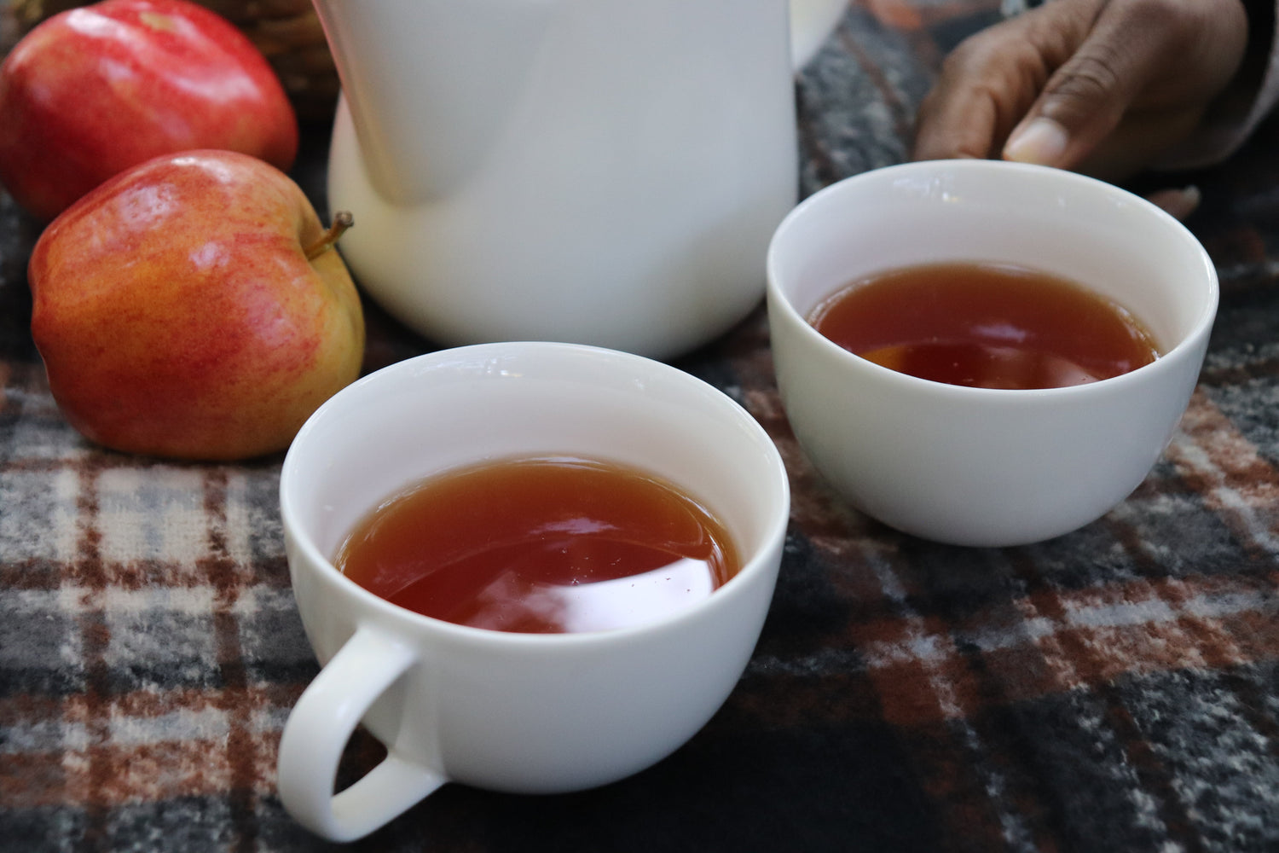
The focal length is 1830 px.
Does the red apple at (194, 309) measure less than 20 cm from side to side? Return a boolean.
True
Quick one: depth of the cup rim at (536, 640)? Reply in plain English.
In camera coordinates, the cup rim at (536, 640) has a depth of 31.2 cm.
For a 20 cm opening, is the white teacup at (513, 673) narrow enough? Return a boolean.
True
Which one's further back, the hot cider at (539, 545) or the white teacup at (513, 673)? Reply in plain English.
Comparing the white teacup at (513, 673) and the hot cider at (539, 545), the more distant object is the hot cider.
